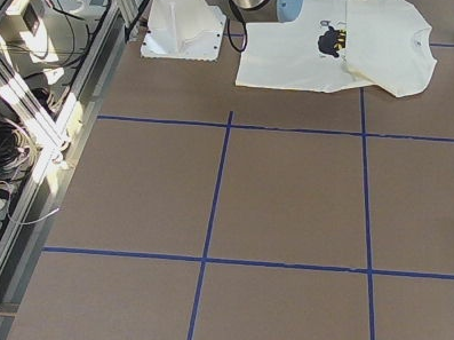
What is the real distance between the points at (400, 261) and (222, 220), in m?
0.45
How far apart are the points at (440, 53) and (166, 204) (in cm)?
102.1
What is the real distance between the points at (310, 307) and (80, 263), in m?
0.56
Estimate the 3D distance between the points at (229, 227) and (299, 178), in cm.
23.0
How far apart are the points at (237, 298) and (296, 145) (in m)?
0.45
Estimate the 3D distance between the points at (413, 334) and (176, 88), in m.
0.95
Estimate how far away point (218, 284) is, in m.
0.99
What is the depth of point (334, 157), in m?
1.19
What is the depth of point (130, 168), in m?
1.17
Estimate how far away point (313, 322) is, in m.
0.94
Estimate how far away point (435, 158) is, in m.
1.19
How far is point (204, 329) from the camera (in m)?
0.94
